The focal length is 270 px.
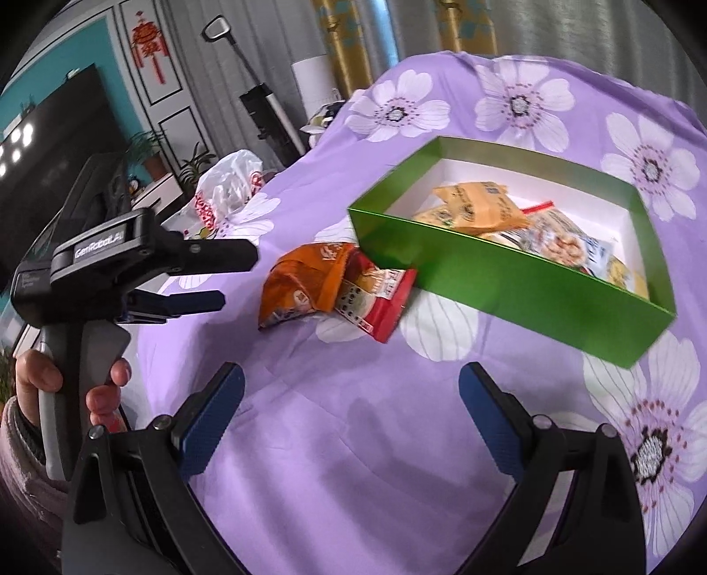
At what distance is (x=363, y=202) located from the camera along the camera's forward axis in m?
0.228

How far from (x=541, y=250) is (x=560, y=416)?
119 mm

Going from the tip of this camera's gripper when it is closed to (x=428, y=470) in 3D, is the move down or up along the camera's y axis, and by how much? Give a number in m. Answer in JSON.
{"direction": "down", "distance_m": 0.071}

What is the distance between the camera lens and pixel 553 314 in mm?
151

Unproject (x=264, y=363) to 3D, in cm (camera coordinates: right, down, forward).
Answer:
(-7.4, 6.1, 20.8)

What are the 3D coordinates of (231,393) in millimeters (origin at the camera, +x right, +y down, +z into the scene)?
(-49, 41, 93)

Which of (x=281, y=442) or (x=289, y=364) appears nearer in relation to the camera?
(x=281, y=442)

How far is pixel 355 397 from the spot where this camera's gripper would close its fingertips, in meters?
0.060

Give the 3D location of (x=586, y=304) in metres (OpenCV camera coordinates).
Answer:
(0.148, 0.010, 0.126)

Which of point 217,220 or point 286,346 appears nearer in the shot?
point 286,346

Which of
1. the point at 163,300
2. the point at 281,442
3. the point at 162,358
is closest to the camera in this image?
the point at 281,442

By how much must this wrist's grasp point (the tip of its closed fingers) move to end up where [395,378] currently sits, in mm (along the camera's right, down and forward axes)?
(27, 26, 51)

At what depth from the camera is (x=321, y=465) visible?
0.473 ft

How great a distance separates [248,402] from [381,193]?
216 mm

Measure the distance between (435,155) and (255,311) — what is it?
281mm

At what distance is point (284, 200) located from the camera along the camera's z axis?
1.301 feet

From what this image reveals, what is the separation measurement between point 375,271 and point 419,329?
6.2cm

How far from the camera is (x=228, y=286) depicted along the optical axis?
11.30 inches

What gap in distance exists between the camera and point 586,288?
0.393 ft

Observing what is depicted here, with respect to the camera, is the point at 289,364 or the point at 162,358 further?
the point at 162,358

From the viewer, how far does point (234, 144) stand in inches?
68.33

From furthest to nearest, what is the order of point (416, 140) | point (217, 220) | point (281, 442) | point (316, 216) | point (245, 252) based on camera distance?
point (217, 220)
point (416, 140)
point (316, 216)
point (281, 442)
point (245, 252)

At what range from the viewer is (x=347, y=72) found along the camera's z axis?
91.1 cm

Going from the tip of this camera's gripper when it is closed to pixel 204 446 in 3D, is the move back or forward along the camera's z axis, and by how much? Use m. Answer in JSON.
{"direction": "back", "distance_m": 0.061}

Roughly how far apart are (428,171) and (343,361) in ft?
0.814

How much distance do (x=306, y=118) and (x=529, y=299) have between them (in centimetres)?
145.7

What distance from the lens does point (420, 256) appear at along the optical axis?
202 mm
